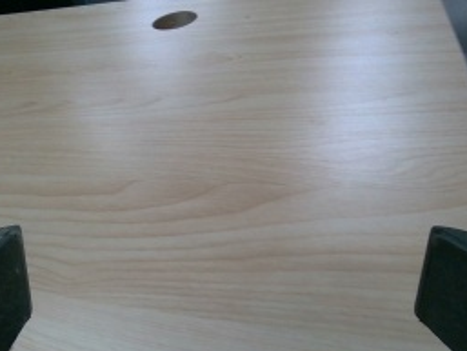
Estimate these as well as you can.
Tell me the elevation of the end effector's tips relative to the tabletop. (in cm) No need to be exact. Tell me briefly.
The tool tip's height over the tabletop is 7 centimetres.

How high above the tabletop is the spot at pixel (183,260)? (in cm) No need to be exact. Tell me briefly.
Relative to the tabletop, the height of the spot at pixel (183,260) is 0 centimetres.

